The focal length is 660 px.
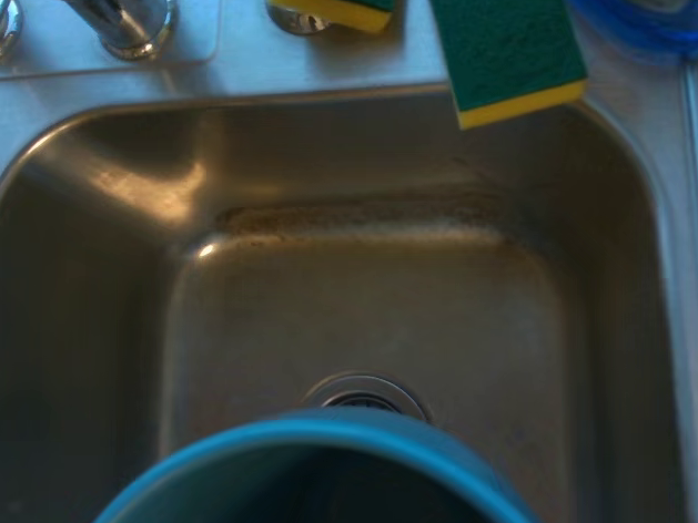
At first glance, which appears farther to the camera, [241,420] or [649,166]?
[241,420]

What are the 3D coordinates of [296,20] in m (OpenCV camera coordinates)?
(-0.030, -0.139, 0.386)

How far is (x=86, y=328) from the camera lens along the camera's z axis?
0.446 m

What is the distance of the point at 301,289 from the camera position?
49.9 centimetres

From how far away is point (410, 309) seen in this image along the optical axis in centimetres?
47.8

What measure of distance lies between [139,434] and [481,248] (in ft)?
0.913

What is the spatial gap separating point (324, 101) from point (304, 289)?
16.5 cm

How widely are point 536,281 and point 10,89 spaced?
36.6 centimetres

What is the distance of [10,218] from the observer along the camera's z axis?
1.281ft

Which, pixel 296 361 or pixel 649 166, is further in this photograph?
pixel 296 361

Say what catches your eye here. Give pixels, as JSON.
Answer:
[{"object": "drain", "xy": [365, 396]}]

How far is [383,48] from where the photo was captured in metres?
0.372

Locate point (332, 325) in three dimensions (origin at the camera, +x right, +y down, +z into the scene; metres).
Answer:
(-0.012, 0.047, 0.487)

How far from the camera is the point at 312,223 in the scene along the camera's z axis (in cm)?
50.4

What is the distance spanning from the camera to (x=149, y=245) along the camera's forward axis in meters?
0.500

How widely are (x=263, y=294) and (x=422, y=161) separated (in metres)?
0.165

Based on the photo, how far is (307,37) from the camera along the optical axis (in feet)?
1.262
